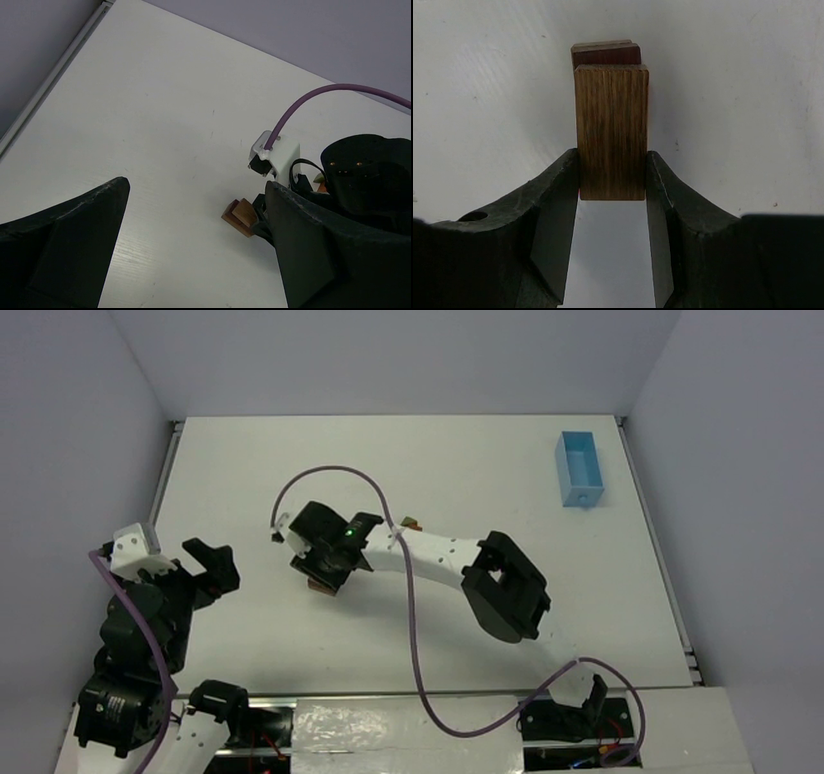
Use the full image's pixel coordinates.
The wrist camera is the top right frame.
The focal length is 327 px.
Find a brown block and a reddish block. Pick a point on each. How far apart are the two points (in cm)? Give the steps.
Brown block: pixel (611, 127), depth ~ 13.3 cm
Reddish block: pixel (607, 55), depth ~ 14.3 cm
Gap across the image ~ 3.2 cm
Depth gap = 14.3 - 13.3 = 1.0 cm
Straight-line distance = sqrt(gap across the image**2 + depth gap**2) = sqrt(3.2**2 + 1.0**2) = 3.4 cm
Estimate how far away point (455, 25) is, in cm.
16.1
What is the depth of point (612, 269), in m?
0.216
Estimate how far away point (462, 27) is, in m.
0.161
